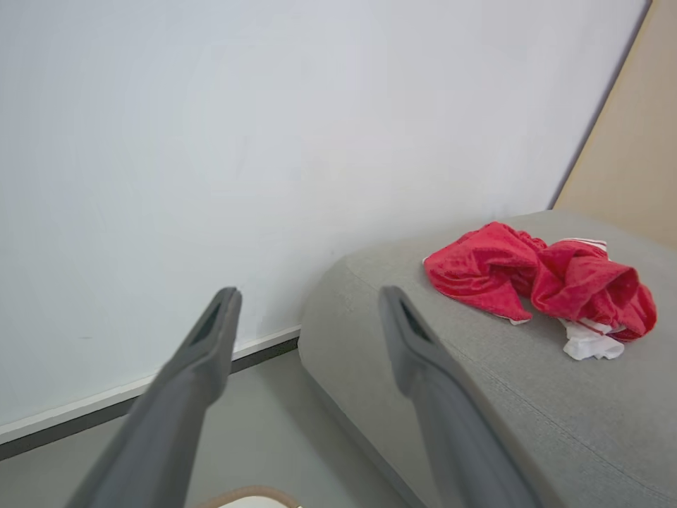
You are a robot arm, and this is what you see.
How far off is the spot at pixel (127, 143) from whoever took this picture? -> Looks like 41.3cm.
Give the depth of the spot at pixel (303, 466) relative to the camera. -> Roughly 59.8cm from the viewpoint.
Check which of the spot at pixel (333, 346) and the spot at pixel (450, 202) is farther from the camera. -> I think the spot at pixel (450, 202).
Compute the norm of the vector from the spot at pixel (450, 202) to the spot at pixel (333, 346). -> Roughly 62.6cm.
Check: the spot at pixel (367, 340) nearer than 120cm to camera? True or false? -> true
What depth does the camera see the spot at pixel (645, 449) at? -> That's 36.3cm.
